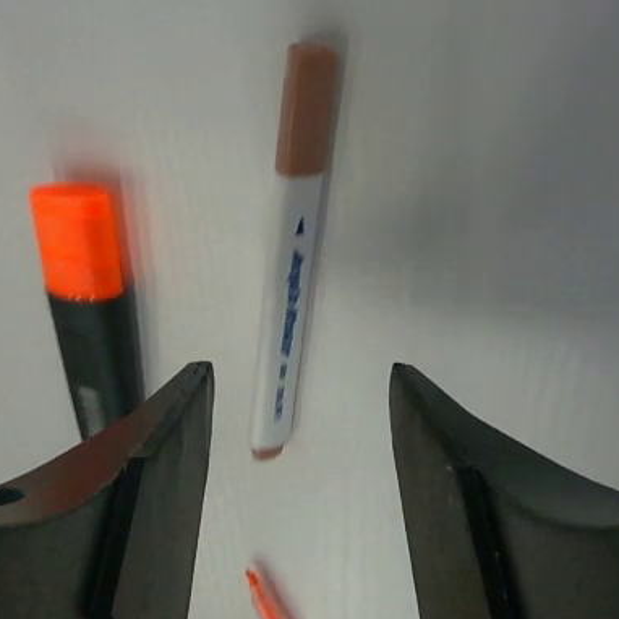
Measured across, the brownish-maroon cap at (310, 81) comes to 12 mm.
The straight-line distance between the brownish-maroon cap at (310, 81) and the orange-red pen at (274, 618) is 192 mm.
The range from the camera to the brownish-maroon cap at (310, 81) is 147 mm.
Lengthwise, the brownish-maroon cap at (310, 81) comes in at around 30 mm.
